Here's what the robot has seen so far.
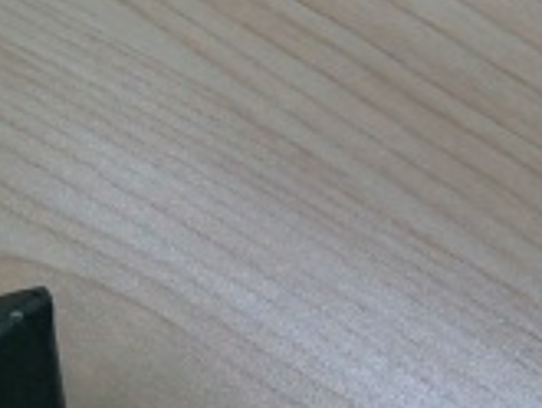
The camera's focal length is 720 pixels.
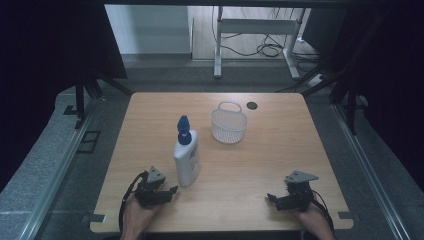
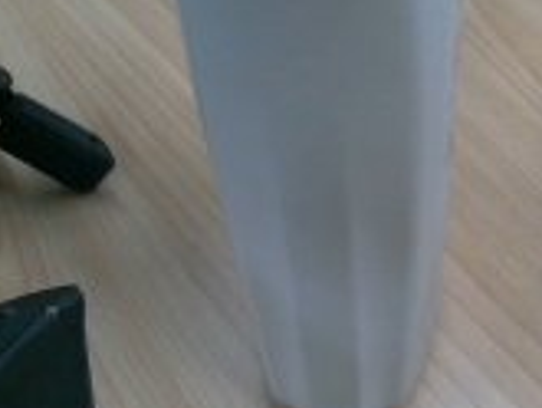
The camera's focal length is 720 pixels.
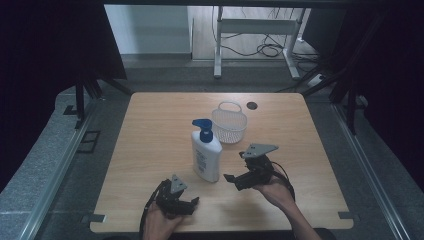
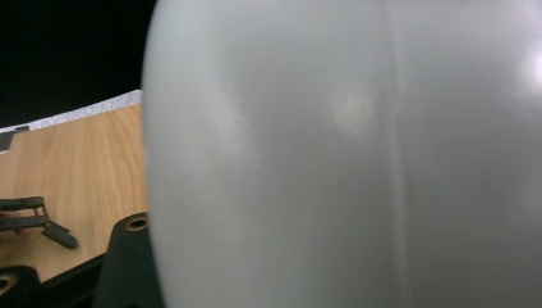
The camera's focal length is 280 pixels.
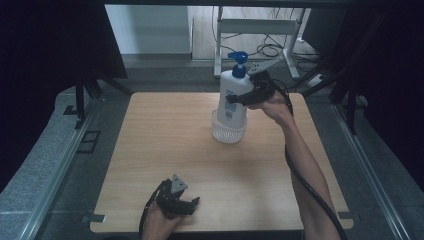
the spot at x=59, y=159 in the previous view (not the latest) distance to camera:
43 cm
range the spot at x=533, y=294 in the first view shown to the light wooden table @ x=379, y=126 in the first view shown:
4 cm
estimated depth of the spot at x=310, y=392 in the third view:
19 cm
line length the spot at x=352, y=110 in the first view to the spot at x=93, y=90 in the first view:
5 cm
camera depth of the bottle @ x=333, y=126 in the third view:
12 cm
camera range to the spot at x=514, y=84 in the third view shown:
29 cm
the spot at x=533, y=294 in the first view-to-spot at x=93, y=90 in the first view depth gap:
3 cm
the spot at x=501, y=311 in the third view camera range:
22 cm
